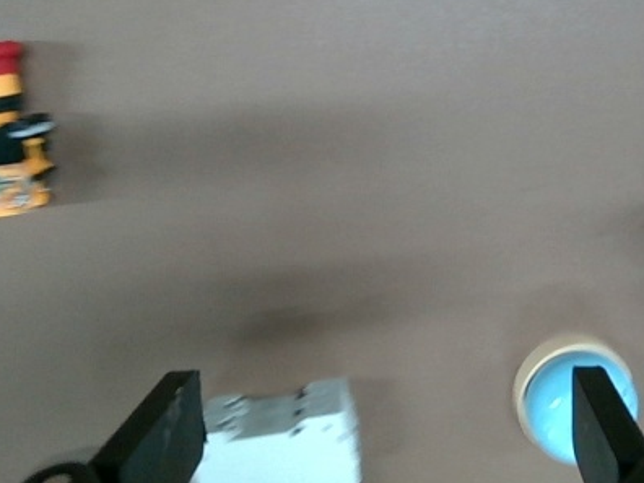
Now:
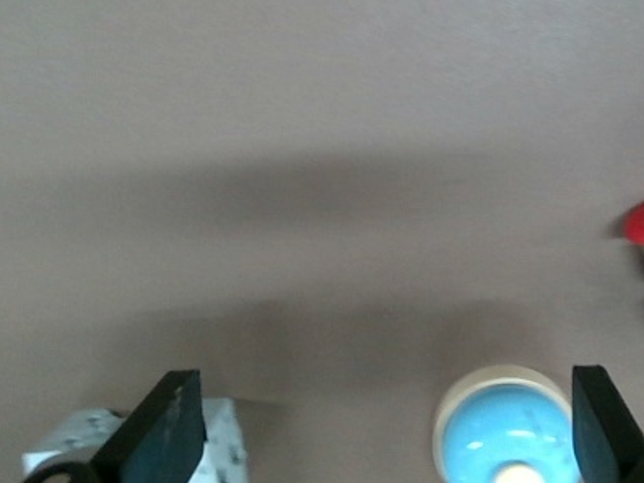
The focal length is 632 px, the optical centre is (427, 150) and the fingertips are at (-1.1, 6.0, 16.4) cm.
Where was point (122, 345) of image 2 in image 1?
[246, 339]
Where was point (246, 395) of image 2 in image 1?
[358, 374]
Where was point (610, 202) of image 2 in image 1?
out of view
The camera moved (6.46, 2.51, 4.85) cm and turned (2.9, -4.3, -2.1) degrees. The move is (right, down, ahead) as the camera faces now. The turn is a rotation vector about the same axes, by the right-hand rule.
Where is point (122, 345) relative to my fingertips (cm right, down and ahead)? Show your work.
Match in image 1: (246, 339)
Lens distortion: small
Corrected for the turn = (246, 339) rotated by (-2.9, 4.3, 2.1) degrees = (287, 365)
Disparity in x = 287 - 122 = 165 px
Pixels from centre = 287 - 427 = -140 px
Depth = (focal length × move right - pixels from centre × move ahead) / disparity = (632 × 6.46 - (-140) × 4.85) / 165 = (4082.72 - (-679)) / 165 = 4761.72 / 165 = 28.9 cm
Right of the camera ≈ -14.1 cm
Down from the camera ≈ 9.0 cm
From the fingertips = (right, down, depth) - fingertips = (-14.1, 9.0, 28.9) - (-1.1, 6.0, 16.4) = (-13.0, 3.0, 12.5) cm
If I closed now, would that point be between the fingertips? no
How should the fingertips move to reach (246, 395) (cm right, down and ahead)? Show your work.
Match in image 1: (358, 374)
Lens distortion: small
Corrected for the turn = (358, 374) rotated by (-2.9, 4.3, 2.1) degrees = (396, 407)
Disparity in x = 396 - 246 = 150 px
Pixels from centre = 396 - 427 = -31 px
Depth = (focal length × move right - pixels from centre × move ahead) / disparity = (632 × 6.46 - (-31) × 4.85) / 150 = (4082.72 - (-150.35)) / 150 = 4233.07 / 150 = 28.2 cm
Right of the camera = (x - centre x) × depth / focal length = (246 - 427) × 28.2 / 632 = -8.1 cm
Down from the camera = (y - centre y) × depth / focal length = (395 - 150) × 28.2 / 632 = 10.9 cm
From the fingertips = (right, down, depth) - fingertips = (-8.1, 10.9, 28.2) - (-1.1, 6.0, 16.4) = (-7.0, 4.9, 11.8) cm
If I closed now, would that point be between the fingertips? no
